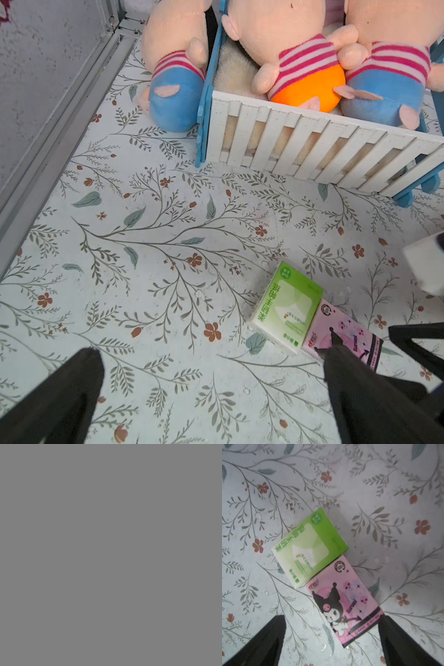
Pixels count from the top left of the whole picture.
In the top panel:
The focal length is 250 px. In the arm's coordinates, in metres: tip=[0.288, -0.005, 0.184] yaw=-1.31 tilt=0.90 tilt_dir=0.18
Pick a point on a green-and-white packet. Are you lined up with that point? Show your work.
Green-and-white packet: pixel (285, 307)
Going straight down, the gripper lands at: (203, 348)
Error right in the image ≈ 0.078 m
Error up in the image ≈ 0.034 m
Image right, in the arm's axes = (cos(yaw), sin(yaw)) = (cos(-1.31), sin(-1.31)) = (0.258, -0.966)
Image up, in the arm's axes = (-sin(yaw), cos(yaw)) = (0.966, 0.258)
Move = error right × image right + error up × image up = 0.078 × (0.258, -0.966) + 0.034 × (0.966, 0.258) = (0.053, -0.067) m
Goal = tip + move = (0.288, -0.005) + (0.053, -0.067) = (0.341, -0.072) m
Length of the move = √(0.053² + (-0.067)²) = 0.085 m
Lined up (within 0.02 m)? 0.085 ≥ 0.02, so no
